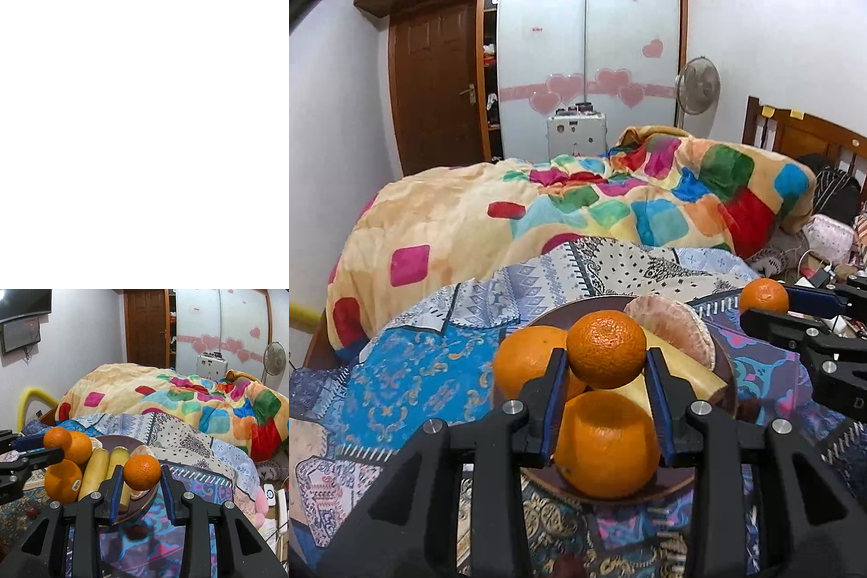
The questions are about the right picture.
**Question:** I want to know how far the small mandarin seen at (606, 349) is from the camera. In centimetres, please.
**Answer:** 11.0

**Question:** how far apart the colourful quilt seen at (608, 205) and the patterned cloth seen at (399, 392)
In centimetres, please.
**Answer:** 51.2

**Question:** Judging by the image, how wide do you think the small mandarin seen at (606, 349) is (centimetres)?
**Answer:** 3.4

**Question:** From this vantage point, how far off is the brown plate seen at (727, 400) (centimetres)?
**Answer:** 18.4

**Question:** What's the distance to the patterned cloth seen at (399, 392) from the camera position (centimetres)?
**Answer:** 19.5

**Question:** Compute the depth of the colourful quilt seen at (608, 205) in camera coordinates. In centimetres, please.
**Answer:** 57.2

